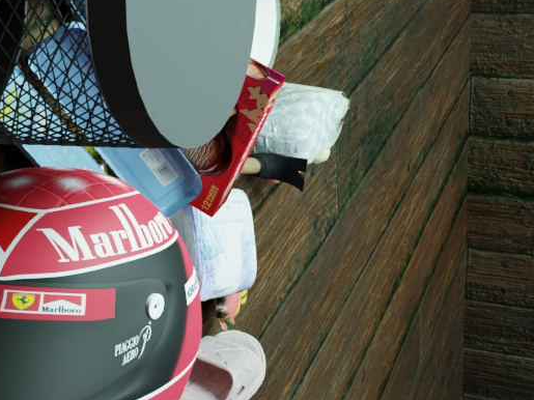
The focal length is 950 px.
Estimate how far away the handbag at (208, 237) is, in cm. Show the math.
Opposite edges: (190, 206), (223, 297)
Actual size ≈ 11.2 cm
Apparent size = √((223 - 190)² + (297 - 206)²) = 97 px
Depth = focal length × actual size / apparent size = 950 × 11.2 / 97 = 109.7 cm
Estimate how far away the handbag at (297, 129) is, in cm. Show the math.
Opposite edges: (321, 87), (279, 180)
Actual size ≈ 13.9 cm
Apparent size = √((321 - 279)² + (180 - 87)²) = 102 px
Depth = focal length × actual size / apparent size = 950 × 13.9 / 102 = 129.5 cm
